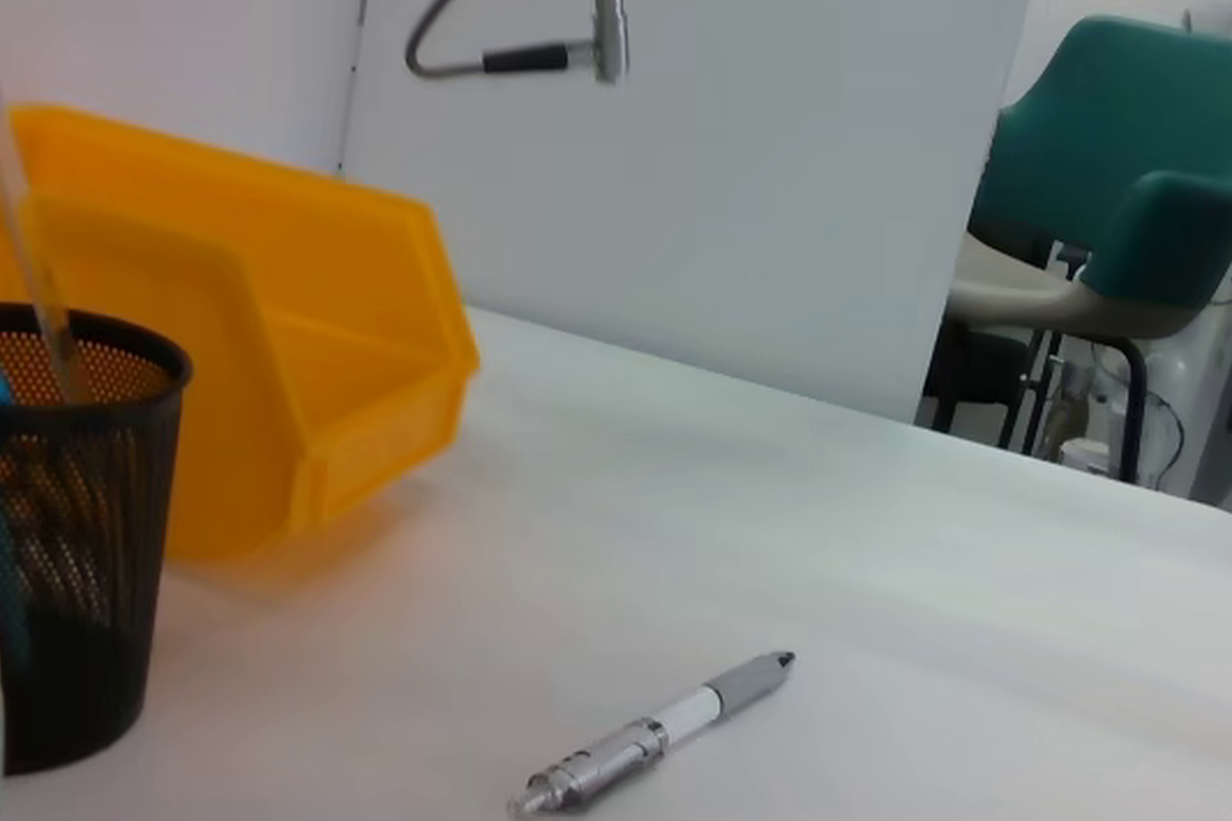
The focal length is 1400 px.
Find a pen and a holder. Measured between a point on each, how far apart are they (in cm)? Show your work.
Pen: pixel (654, 734), depth ≈ 43.7 cm
Holder: pixel (63, 543), depth ≈ 35.6 cm
Offset across the image ≈ 16.3 cm
Depth offset = 43.7 - 35.6 = 8.1 cm
Straight-line distance = √(offset across the image² + depth offset²) = √(16.3² + 8.1²) = 18.2 cm
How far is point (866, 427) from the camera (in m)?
0.83
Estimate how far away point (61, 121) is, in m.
0.61
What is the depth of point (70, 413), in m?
0.34
